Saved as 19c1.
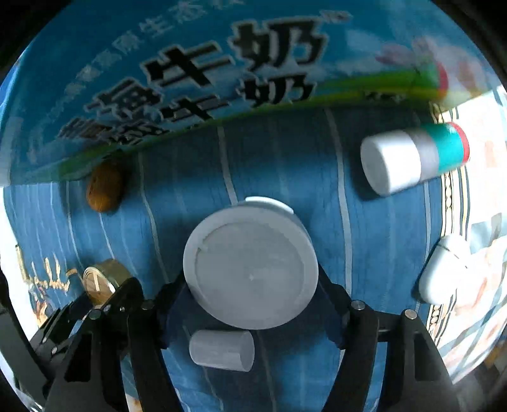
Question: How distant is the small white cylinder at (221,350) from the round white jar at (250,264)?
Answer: ~78 mm.

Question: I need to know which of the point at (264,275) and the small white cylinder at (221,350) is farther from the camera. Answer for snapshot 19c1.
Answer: The small white cylinder at (221,350).

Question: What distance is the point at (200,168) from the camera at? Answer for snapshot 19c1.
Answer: ~116 mm.

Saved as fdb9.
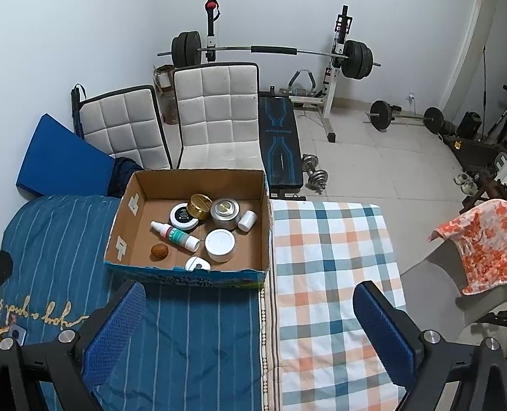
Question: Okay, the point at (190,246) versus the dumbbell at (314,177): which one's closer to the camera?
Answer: The point at (190,246).

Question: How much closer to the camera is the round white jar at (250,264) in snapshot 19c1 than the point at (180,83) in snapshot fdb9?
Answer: 977 mm.

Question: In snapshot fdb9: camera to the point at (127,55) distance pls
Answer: ~1384 mm.

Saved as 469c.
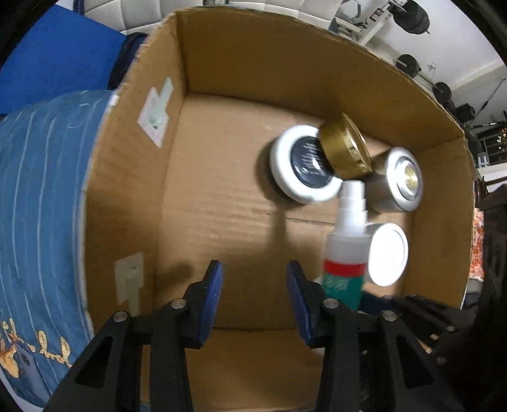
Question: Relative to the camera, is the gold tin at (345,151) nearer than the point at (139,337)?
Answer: No.

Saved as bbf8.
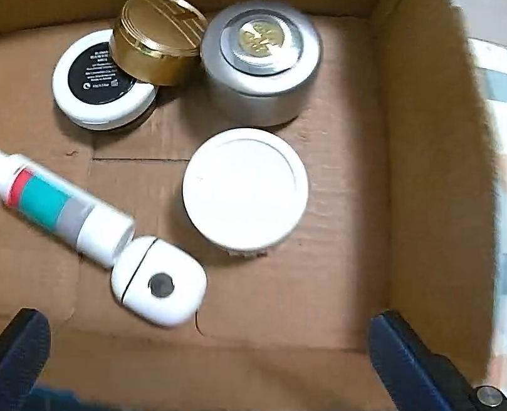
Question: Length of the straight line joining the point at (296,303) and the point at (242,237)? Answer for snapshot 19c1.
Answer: ~42 mm.

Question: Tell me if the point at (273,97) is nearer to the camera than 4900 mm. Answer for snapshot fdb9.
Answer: Yes.

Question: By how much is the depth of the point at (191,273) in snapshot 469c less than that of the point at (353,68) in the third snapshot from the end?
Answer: 1452 mm.

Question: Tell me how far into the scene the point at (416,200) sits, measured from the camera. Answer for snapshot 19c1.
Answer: ~97 mm.

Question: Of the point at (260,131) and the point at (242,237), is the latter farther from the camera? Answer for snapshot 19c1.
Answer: No.

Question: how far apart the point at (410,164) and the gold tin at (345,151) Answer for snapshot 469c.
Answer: ~88 mm.

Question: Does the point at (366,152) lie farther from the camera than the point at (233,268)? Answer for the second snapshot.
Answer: Yes.

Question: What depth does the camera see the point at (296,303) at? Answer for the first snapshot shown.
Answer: ~87 mm.

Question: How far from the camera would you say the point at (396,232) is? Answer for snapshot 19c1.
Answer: ~101 mm.

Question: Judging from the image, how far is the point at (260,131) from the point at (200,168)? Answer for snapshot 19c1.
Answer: ~43 mm.

